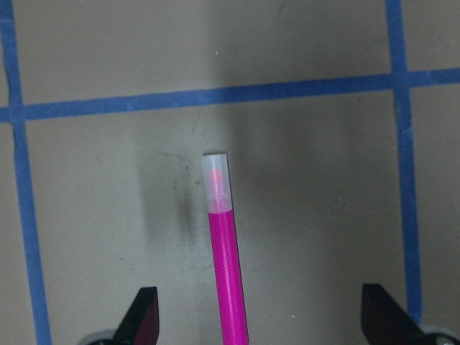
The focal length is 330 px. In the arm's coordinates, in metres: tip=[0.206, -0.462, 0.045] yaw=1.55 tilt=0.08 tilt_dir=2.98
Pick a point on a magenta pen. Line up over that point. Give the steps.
Magenta pen: at (228, 283)
Going straight down, the gripper lands at: (251, 259)
Gap right in the picture ≈ -0.015 m
Gap up in the picture ≈ -0.012 m
Picture right, in the arm's axes = (cos(yaw), sin(yaw)) = (cos(1.55), sin(1.55)) = (0.021, 1.000)
Picture up, in the arm's axes = (-sin(yaw), cos(yaw)) = (-1.000, 0.021)
Move = gap right * picture right + gap up * picture up = -0.015 * (0.021, 1.000) + (-0.012) * (-1.000, 0.021) = (0.012, -0.015) m
Goal = tip + move = (0.206, -0.462) + (0.012, -0.015) = (0.218, -0.477) m
Length of the move = sqrt(0.012^2 + (-0.015)^2) = 0.019 m
Lined up to begin with (within 0.02 m)? 0.019 < 0.02, so yes
